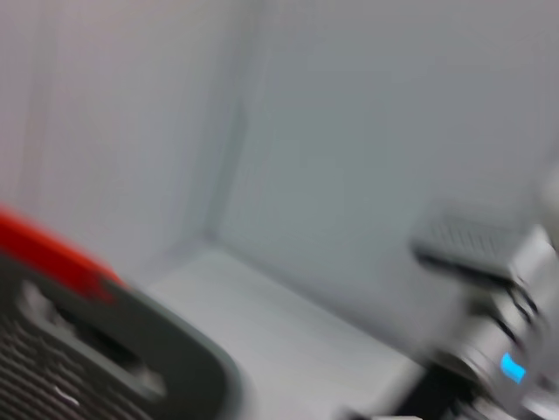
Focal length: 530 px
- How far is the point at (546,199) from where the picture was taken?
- Approximately 68.4 centimetres.
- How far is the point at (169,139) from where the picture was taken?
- Approximately 62.5 centimetres.
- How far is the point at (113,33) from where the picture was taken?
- Approximately 47.3 centimetres.
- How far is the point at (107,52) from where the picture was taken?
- Approximately 47.5 centimetres.
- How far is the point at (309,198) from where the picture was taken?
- Approximately 78.8 centimetres.
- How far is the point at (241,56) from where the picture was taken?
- Approximately 70.2 centimetres.
